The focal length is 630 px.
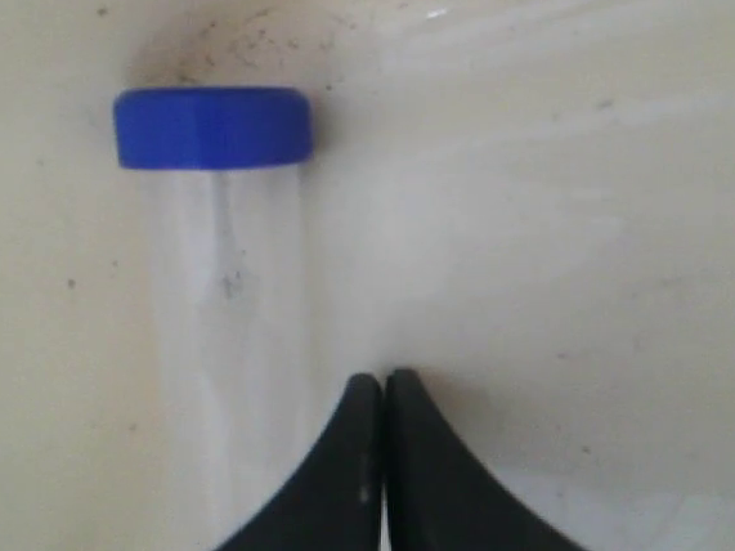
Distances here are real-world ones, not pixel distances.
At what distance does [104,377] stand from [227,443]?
2.8 cm

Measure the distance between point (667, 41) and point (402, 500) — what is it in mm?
76

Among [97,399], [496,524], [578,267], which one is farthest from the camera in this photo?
[97,399]

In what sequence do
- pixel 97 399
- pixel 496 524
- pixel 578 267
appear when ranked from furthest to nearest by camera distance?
1. pixel 97 399
2. pixel 578 267
3. pixel 496 524

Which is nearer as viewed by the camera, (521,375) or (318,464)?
(318,464)

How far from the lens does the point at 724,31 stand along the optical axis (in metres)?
0.09

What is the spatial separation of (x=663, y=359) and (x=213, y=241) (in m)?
0.09

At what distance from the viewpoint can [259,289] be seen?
5.04 inches

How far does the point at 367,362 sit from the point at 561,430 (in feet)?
0.12

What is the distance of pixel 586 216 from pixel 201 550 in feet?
0.36

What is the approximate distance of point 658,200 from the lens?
0.10 metres

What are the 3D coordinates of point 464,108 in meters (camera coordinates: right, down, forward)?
(0.016, -0.028, 0.105)

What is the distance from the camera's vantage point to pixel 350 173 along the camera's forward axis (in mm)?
115

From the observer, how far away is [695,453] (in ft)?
0.33

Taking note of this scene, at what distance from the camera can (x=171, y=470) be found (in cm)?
14.0

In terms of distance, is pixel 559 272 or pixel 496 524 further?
pixel 559 272

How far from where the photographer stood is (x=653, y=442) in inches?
4.08

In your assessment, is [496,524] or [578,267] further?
[578,267]

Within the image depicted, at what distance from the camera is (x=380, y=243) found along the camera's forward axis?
0.12 meters

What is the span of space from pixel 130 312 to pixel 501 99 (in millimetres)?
84

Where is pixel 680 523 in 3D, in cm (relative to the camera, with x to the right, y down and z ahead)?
(5.1, 4.0, 10.5)

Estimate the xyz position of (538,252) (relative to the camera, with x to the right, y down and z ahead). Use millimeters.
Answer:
(28, -4, 105)

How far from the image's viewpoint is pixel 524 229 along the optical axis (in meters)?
0.10
